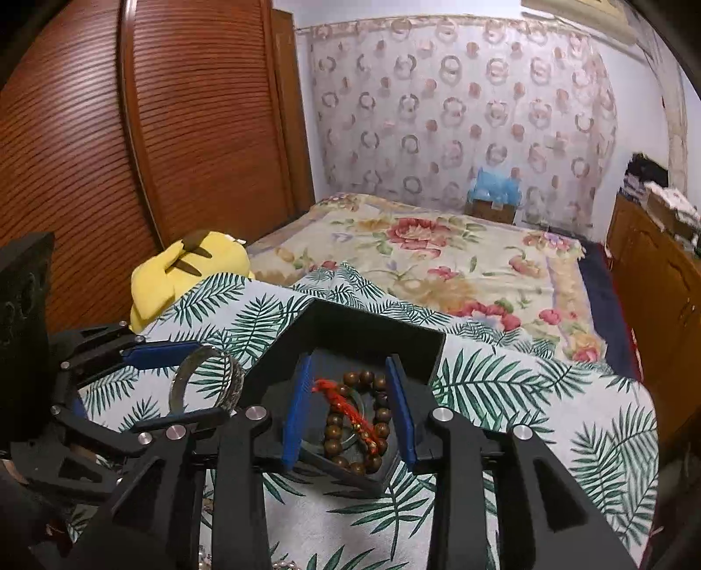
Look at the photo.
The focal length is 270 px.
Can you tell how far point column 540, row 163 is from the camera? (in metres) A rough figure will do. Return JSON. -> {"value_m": 1.33}
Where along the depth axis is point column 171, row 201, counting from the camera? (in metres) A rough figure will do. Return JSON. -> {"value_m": 0.73}
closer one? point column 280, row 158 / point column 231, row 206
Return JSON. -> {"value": "point column 231, row 206"}
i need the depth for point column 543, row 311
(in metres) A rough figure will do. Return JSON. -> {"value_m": 0.65}
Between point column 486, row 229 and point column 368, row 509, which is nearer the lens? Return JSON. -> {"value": "point column 368, row 509"}
